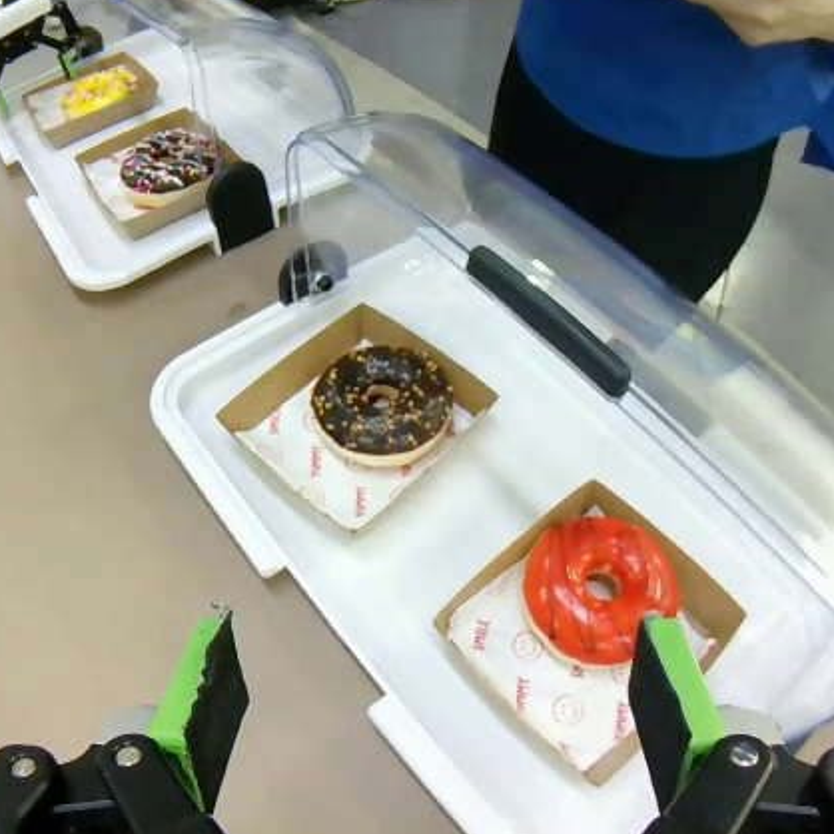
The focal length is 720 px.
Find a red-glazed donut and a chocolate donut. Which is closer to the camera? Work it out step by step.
Red-glazed donut: pixel (587, 627), depth ≈ 38.6 cm
Chocolate donut: pixel (384, 400), depth ≈ 47.8 cm
Compare the depths: 38.6 < 47.8
Closer: red-glazed donut
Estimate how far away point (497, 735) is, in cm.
38.3
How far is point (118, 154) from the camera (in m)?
0.648
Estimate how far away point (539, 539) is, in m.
0.423
